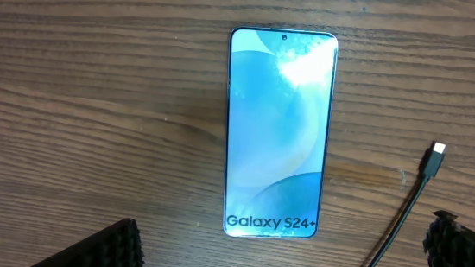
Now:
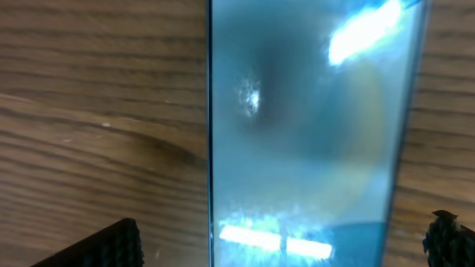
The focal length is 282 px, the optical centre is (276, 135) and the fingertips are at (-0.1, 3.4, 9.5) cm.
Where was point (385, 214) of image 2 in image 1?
[322, 168]
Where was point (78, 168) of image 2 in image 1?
[146, 145]
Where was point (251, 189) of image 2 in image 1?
[249, 155]
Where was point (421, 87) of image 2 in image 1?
[338, 99]
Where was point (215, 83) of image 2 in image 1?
[231, 100]
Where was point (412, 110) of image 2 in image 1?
[335, 111]
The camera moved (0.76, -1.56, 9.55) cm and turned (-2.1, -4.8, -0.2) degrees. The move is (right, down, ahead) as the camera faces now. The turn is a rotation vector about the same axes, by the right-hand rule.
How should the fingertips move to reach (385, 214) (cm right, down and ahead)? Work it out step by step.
In image 1: (322, 168)
Lens distortion: small
Corrected for the turn = (322, 168) rotated by (2.1, 4.8, 0.2) degrees = (346, 158)
Disparity in y = 158 - 214 = -56 px
Pixels from centre = 158 - 135 = 23 px
Depth = (focal length × move down - pixels from centre × move ahead) / disparity = (282 × (-1.56) - 23 × 9.55) / (-56) = (-439.92 - 219.65) / (-56) = -659.57 / (-56) = 11.8 cm
Right of the camera = (x - centre x) × depth / focal length = (385 - 276) × 11.8 / 282 = 4.6 cm
Down from the camera = (y - centre y) × depth / focal length = (214 - 135) × 11.8 / 282 = 3.3 cm
From the fingertips = (right, down, depth) - fingertips = (4.6, 3.3, 11.8) - (-0.1, 3.4, 9.5) = (4.7, -0.1, 2.3) cm
If I closed now, would that point be between the fingertips? no
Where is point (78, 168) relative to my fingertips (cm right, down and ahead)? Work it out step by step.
In image 1: (146, 145)
Lens distortion: small
Corrected for the turn = (146, 145) rotated by (2.1, 4.8, 0.2) degrees = (174, 134)
Disparity in x = 174 - 78 = 96 px
Pixels from centre = 174 - 276 = -102 px
Depth = (focal length × move right - pixels from centre × move ahead) / disparity = (282 × 0.76 - (-102) × 9.55) / 96 = (214.32 - (-974.1)) / 96 = 1188.42 / 96 = 12.4 cm
Right of the camera = (x - centre x) × depth / focal length = (78 - 276) × 12.4 / 282 = -8.7 cm
Down from the camera = (y - centre y) × depth / focal length = (168 - 135) × 12.4 / 282 = 1.5 cm
From the fingertips = (right, down, depth) - fingertips = (-8.7, 1.5, 12.4) - (-0.1, 3.4, 9.5) = (-8.6, -1.9, 2.9) cm
If I closed now, would that point be between the fingertips? no
